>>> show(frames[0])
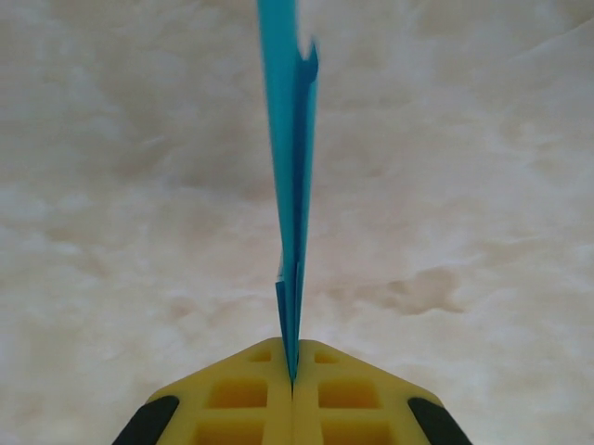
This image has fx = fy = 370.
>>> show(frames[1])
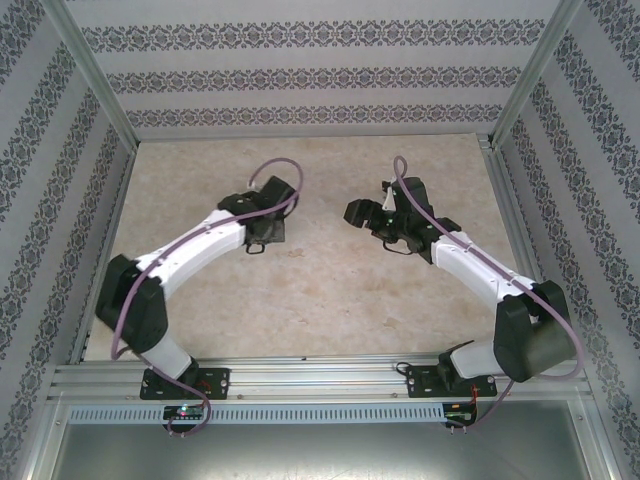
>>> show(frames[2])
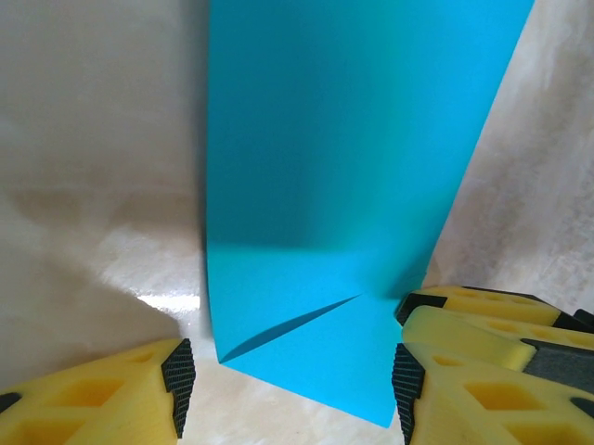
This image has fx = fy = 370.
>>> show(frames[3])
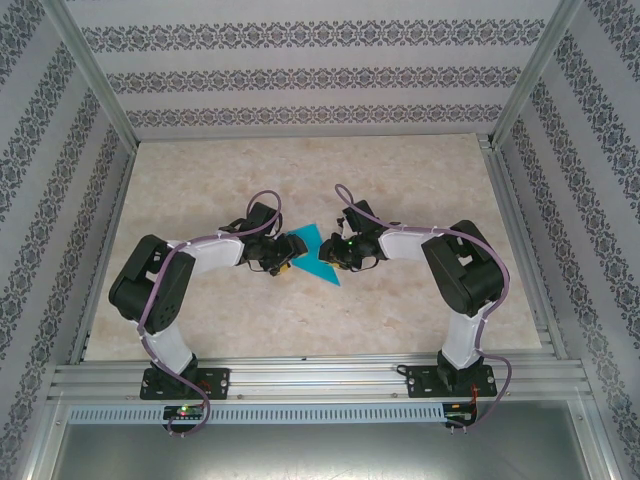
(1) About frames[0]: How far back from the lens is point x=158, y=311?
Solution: approximately 22.5 cm
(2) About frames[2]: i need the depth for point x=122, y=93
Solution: approximately 6.5 cm
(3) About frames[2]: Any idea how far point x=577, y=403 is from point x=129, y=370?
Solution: approximately 8.3 cm
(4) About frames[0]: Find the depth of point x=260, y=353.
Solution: approximately 8.2 cm
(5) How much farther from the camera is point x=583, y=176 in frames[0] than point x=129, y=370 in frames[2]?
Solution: 14.1 cm
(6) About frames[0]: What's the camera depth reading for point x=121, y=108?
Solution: approximately 23.3 cm
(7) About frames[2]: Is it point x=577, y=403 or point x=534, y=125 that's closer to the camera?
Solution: point x=577, y=403
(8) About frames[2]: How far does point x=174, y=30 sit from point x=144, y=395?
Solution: approximately 6.7 cm
